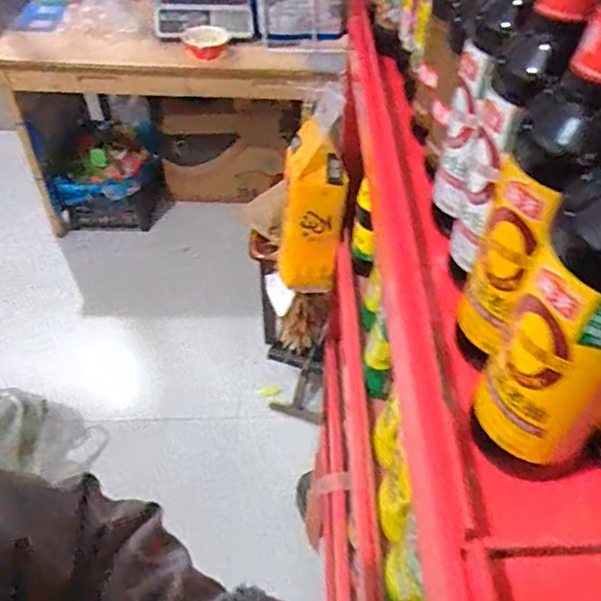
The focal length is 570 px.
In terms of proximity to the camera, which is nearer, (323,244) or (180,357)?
(323,244)

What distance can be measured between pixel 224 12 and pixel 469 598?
1.938m

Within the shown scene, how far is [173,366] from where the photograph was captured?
205.4 cm

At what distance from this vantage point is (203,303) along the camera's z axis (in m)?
2.133

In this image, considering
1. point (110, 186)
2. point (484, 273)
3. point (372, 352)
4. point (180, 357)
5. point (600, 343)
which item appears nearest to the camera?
point (600, 343)

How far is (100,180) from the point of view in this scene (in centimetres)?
229.4

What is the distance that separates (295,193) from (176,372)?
1261 millimetres

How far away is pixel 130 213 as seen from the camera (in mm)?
2385

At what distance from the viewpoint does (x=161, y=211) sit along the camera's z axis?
2448 millimetres

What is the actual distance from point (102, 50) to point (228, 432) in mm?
1357

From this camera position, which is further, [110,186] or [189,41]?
[110,186]

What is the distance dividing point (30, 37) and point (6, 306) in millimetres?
1122

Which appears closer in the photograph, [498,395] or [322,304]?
[498,395]

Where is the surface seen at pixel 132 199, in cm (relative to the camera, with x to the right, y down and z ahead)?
(-66.5, -40.3, 230.6)

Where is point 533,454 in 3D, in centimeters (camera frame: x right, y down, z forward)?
(12.1, 8.0, 29.4)

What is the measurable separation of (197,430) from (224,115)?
1.202 m

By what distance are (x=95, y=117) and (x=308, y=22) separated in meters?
1.970

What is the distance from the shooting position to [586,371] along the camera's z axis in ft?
0.788

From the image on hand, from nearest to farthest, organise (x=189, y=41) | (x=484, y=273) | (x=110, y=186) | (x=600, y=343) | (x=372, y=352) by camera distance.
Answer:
(x=600, y=343)
(x=484, y=273)
(x=372, y=352)
(x=189, y=41)
(x=110, y=186)

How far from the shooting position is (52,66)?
6.206 feet

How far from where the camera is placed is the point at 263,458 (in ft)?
6.020

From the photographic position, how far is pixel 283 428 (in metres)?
1.849

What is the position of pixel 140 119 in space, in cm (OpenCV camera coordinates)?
(-69.8, -79.5, 252.9)
